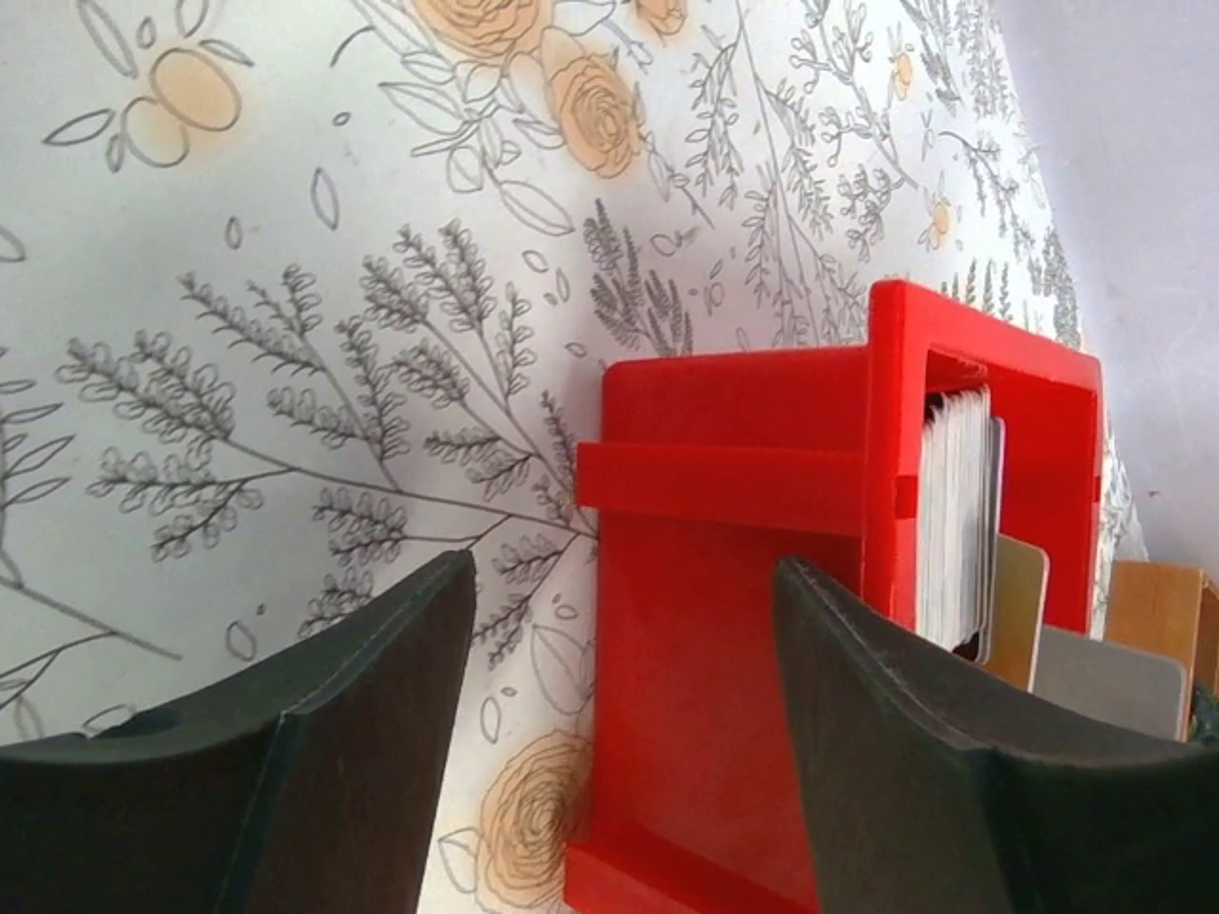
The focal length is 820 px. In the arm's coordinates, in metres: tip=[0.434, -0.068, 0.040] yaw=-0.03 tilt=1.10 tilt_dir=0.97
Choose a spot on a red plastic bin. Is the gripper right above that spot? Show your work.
Red plastic bin: pixel (747, 471)
Where the gripper would land: (506, 551)
Offset right in the picture ≈ 0.017 m
Offset up in the picture ≈ 0.018 m
Picture right, in the arm's axes = (cos(yaw), sin(yaw)) = (cos(-0.03), sin(-0.03)) = (1.000, -0.030)
Picture up, in the arm's axes = (-sin(yaw), cos(yaw)) = (0.030, 1.000)
Move = offset right × picture right + offset up × picture up = 0.017 × (1.000, -0.030) + 0.018 × (0.030, 1.000) = (0.018, 0.017) m
New position = tip + move = (0.434, -0.068) + (0.018, 0.017) = (0.452, -0.051) m
Length of the move = √(0.018² + 0.017²) = 0.025 m
Lined up (within 0.02 m)? 0.025 ≥ 0.02, so no
